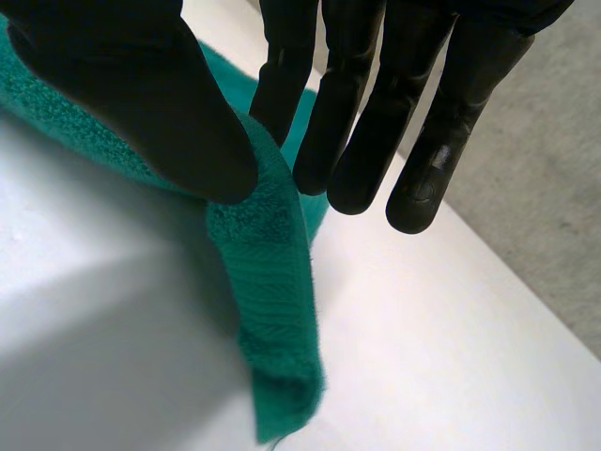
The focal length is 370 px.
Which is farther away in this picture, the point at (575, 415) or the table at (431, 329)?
Farther: the point at (575, 415)
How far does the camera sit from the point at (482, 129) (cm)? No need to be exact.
Its depth is about 61 cm.
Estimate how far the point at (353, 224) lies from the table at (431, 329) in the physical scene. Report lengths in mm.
They're about 121 mm apart.
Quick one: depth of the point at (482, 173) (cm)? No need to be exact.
The depth is 62 cm.
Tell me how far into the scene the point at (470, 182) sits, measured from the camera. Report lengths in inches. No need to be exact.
Approximately 25 in.
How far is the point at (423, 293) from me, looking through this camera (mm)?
It's 369 mm away.
